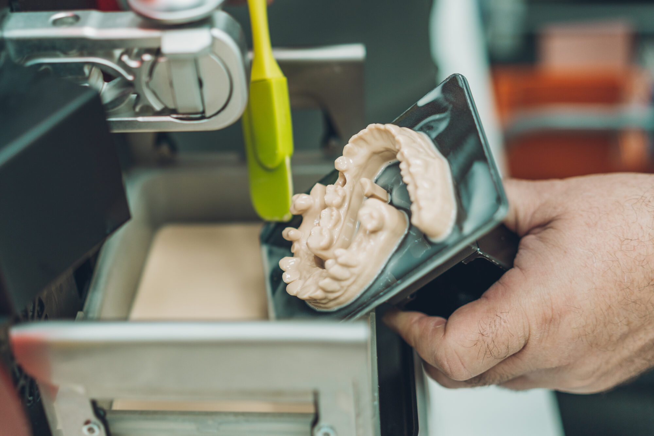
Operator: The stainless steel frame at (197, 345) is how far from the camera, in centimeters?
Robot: 36.1cm
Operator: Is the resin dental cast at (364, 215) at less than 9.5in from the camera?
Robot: No
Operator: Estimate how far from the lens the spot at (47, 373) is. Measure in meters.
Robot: 0.376m
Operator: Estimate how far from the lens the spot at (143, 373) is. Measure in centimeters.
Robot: 37.1cm
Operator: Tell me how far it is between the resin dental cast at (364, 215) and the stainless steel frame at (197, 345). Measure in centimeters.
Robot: 10.8cm
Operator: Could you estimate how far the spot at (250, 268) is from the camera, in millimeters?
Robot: 585mm
